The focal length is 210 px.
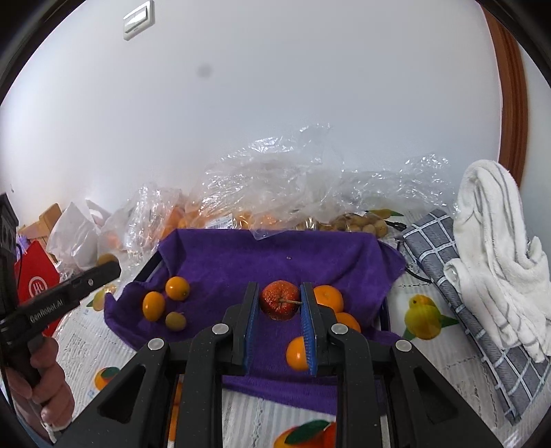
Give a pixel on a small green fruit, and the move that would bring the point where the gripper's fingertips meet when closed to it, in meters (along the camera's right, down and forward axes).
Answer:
[176, 321], offset (-0.122, 0.064, 0.083)

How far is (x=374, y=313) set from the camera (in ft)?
0.612

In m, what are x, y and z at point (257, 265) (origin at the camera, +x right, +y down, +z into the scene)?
(-0.032, 0.044, 0.298)

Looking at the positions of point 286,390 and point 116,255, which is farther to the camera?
point 116,255

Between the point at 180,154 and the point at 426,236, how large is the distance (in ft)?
1.517

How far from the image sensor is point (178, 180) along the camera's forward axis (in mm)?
416

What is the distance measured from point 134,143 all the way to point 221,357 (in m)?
0.518

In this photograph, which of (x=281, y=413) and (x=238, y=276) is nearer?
(x=281, y=413)

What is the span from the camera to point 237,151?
1.151ft

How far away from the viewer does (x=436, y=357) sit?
14.8 cm

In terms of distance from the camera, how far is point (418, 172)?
0.797 ft

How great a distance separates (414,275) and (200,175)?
1.346ft

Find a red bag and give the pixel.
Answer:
(34, 283)

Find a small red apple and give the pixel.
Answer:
[280,301]

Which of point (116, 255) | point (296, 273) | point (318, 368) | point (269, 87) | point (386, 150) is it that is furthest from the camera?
point (116, 255)

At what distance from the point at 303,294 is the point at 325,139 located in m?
0.234

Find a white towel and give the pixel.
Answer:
(492, 262)

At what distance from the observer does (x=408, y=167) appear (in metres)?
0.262

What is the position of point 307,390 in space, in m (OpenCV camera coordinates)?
(0.021, 0.118, 0.129)

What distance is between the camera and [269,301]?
10.6cm

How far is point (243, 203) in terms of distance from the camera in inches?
13.55
